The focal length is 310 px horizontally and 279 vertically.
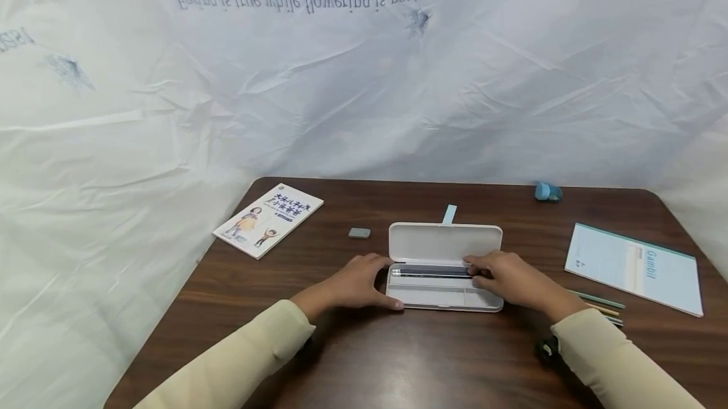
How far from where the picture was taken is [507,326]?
502mm

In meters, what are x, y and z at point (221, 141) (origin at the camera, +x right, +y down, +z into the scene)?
(-0.309, -0.152, 0.713)

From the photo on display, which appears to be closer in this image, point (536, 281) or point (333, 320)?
point (536, 281)

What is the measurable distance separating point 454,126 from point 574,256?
0.370 meters

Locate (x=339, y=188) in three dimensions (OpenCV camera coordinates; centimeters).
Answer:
(-6.3, -4.7, 83.6)

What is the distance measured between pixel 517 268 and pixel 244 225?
571mm

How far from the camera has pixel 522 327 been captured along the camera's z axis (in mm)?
497

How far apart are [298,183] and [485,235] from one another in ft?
1.737

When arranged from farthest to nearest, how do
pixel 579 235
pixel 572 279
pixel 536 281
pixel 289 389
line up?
pixel 579 235
pixel 572 279
pixel 289 389
pixel 536 281

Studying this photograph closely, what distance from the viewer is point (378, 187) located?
0.818 m

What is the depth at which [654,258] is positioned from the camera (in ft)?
1.819

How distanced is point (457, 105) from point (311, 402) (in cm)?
60.9

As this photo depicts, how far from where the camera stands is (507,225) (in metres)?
0.655

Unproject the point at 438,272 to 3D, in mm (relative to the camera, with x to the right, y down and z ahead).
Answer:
(141, 142, 582)

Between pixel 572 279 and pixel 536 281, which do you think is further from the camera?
pixel 572 279

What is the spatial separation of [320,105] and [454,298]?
1.605 ft

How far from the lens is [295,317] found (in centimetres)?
42.2

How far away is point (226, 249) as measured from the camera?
0.693m

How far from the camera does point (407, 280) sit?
576mm

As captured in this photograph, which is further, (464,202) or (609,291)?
(464,202)

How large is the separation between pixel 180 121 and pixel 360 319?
51.2cm

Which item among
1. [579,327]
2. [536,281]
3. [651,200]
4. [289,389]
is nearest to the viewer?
[579,327]

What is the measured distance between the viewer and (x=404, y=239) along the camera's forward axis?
0.577 m
